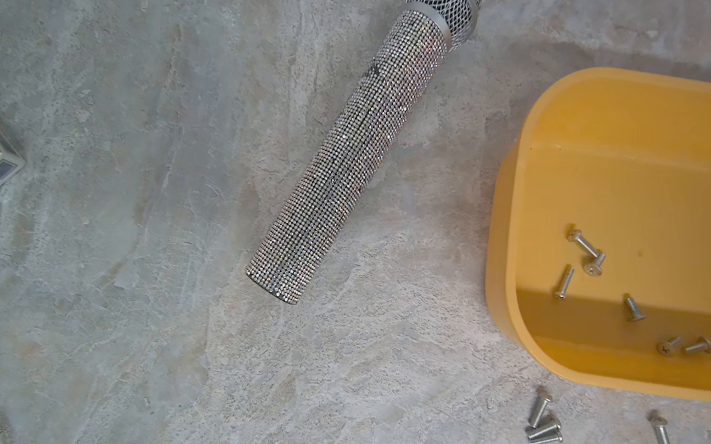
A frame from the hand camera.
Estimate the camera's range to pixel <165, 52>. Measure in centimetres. 27.9
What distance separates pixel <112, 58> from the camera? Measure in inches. 10.9
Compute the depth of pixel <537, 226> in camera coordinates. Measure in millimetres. 256
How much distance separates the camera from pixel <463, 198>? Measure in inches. 10.4
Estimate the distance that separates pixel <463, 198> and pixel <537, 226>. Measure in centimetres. 5.5
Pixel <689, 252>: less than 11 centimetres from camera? No.
